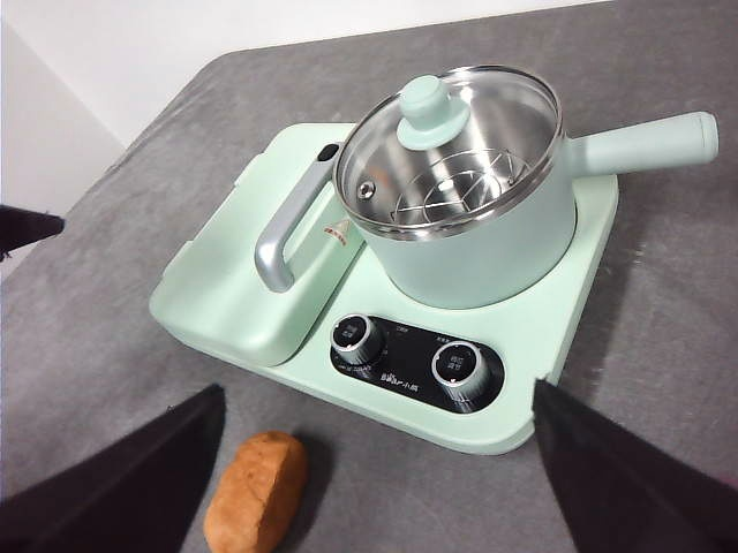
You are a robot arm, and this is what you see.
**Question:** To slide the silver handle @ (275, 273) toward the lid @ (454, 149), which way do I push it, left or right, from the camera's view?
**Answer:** right

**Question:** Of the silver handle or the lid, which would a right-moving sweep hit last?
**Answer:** the lid

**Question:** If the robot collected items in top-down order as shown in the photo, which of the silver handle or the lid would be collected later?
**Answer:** the silver handle

